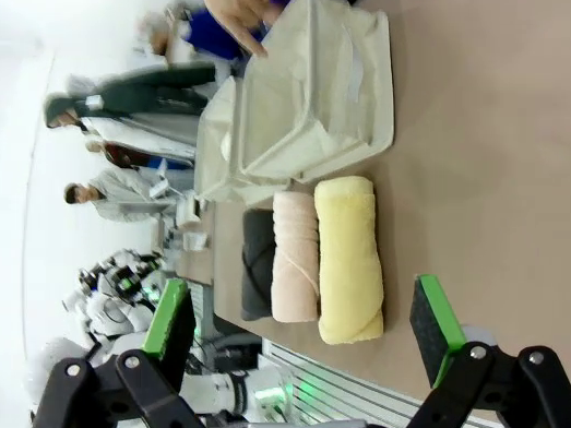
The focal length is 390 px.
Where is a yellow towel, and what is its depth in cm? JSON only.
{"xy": [345, 200], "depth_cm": 49.8}
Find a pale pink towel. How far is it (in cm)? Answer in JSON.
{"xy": [297, 259], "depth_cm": 61.0}
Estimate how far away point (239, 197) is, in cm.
90.6
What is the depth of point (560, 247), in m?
0.29
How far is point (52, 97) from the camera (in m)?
1.88
